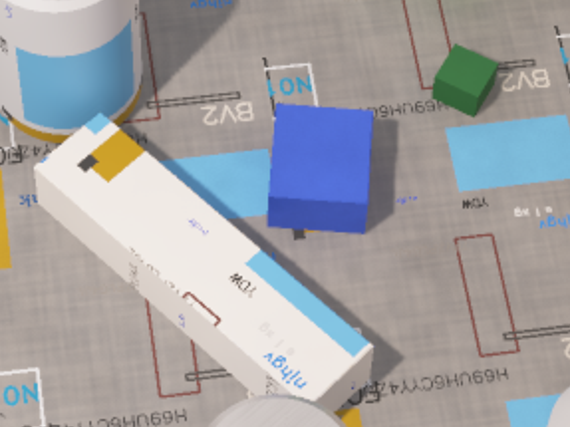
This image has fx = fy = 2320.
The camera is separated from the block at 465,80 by 122 centimeters.
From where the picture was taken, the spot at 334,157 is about 118 centimeters away.
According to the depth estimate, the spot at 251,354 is 111 centimeters from the camera.
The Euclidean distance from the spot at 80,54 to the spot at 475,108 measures 22 centimeters.
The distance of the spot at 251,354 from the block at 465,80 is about 20 centimeters.
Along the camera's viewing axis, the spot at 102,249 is 117 centimeters out.
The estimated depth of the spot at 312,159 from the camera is 117 centimeters.
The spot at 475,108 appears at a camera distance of 122 centimeters.
